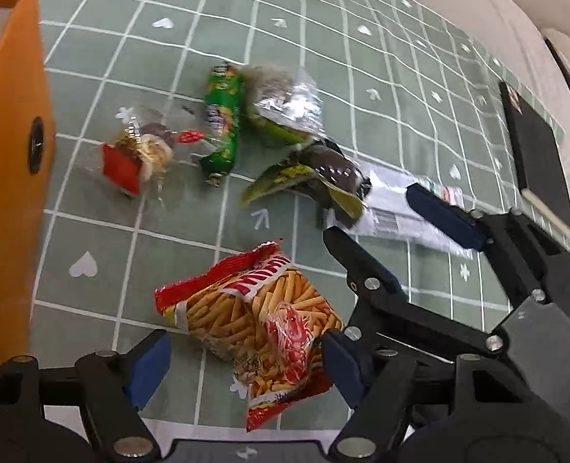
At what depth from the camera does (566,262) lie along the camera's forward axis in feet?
0.543

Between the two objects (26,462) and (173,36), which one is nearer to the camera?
(26,462)

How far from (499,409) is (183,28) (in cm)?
30.1

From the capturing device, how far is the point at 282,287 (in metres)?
0.163

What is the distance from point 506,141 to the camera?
417 millimetres

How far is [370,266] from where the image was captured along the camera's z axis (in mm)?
176

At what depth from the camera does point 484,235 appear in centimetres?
19.5

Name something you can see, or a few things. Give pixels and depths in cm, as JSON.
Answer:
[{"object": "green checked cloth", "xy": [346, 35], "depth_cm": 34.4}]

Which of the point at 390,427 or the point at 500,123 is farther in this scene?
the point at 500,123

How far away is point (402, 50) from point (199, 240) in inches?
12.88

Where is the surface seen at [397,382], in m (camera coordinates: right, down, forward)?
(0.028, 0.036, 0.085)

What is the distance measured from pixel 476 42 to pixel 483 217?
0.464m

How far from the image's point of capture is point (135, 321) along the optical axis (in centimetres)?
17.9

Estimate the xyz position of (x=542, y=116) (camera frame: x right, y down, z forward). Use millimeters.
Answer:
(468, -209, 548)

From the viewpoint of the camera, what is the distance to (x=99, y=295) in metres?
0.175

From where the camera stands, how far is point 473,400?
0.072 metres

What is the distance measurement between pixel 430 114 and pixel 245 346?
0.306 meters

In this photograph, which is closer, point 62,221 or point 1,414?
point 1,414
